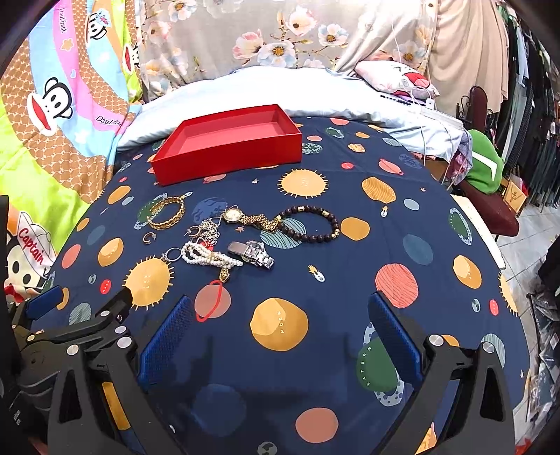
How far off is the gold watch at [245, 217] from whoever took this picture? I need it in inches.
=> Around 10.0 in.
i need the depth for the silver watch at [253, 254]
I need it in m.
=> Roughly 0.201 m from the viewpoint.
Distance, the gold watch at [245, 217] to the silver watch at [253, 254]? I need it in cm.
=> Close to 6.8 cm.
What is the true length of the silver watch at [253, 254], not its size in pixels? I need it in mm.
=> It measures roughly 47 mm.
